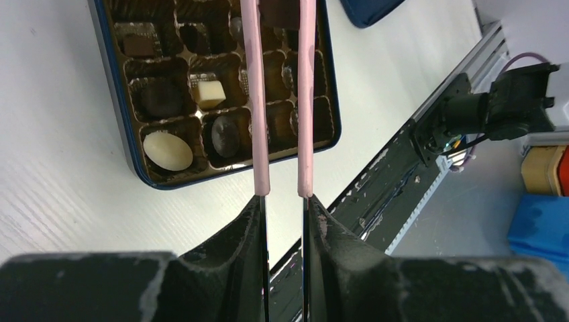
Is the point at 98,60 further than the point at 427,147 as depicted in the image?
No

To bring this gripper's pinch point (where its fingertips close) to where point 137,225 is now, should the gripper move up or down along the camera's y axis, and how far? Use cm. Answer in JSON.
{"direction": "down", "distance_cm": 3.3}

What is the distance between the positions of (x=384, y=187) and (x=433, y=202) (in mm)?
128

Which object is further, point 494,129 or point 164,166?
point 494,129

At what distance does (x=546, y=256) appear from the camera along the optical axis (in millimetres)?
594

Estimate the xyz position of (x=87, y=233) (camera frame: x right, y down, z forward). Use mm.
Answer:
(-154, 54, 219)

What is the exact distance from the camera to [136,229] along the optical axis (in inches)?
9.35

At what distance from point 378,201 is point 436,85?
23.3 centimetres

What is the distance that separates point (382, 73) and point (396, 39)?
6.2 cm

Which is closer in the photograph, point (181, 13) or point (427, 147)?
point (181, 13)

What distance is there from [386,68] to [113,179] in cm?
36.0

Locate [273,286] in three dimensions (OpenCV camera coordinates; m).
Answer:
(-0.017, 0.133, 0.311)

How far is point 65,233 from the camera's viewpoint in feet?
0.693

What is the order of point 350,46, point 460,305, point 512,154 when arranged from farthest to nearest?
point 512,154
point 350,46
point 460,305

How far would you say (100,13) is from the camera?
18.0 cm

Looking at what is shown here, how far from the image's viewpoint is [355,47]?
37.2 cm

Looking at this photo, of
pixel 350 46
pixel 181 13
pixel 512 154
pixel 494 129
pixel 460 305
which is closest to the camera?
pixel 460 305

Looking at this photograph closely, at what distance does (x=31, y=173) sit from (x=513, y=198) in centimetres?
84.1

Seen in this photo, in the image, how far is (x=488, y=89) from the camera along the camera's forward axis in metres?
0.583

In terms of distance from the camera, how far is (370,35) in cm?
38.8

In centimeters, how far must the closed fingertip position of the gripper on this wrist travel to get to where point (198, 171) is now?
9.8

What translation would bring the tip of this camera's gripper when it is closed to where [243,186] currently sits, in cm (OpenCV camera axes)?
(-4.4, 0.5, 14.1)

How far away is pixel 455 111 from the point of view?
44.8cm

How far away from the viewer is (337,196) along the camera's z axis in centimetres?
36.1

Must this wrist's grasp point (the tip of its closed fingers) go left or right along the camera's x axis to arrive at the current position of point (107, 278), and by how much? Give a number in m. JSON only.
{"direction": "left", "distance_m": 0.018}

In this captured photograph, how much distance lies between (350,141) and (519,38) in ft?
1.746

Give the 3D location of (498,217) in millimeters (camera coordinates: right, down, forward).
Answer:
(451, 120, 620)
